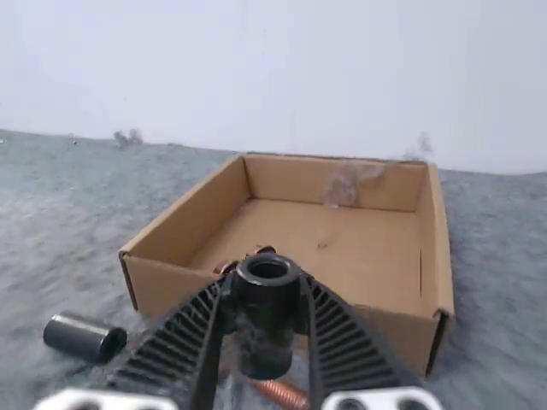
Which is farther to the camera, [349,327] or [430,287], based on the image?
[430,287]

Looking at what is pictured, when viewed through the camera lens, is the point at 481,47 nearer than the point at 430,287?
No

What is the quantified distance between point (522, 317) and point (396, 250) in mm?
89

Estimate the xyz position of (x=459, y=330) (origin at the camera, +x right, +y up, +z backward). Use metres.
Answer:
(0.093, -0.065, -0.202)

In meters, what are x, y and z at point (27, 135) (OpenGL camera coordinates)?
(-0.408, 0.113, -0.621)

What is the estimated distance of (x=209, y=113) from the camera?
0.501 meters

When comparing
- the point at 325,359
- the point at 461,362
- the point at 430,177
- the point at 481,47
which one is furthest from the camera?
the point at 481,47

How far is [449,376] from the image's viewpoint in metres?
0.178

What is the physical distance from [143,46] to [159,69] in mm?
33

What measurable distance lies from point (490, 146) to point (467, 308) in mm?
249

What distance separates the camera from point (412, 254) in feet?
0.896

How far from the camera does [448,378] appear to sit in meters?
0.177

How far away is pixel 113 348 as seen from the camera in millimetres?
193

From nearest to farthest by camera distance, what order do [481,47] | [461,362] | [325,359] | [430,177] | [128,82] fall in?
1. [325,359]
2. [461,362]
3. [430,177]
4. [481,47]
5. [128,82]

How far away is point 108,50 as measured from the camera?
51.2cm

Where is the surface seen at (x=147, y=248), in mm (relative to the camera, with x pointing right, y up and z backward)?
(-79, -25, -227)

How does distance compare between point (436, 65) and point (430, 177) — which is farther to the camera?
point (436, 65)

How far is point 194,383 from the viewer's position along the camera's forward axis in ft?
0.265

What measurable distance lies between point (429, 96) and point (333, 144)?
0.116 m

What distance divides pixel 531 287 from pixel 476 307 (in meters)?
0.043

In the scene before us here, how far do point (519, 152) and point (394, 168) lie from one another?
17.9 cm

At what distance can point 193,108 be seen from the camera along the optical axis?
506mm

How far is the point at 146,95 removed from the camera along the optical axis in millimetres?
523
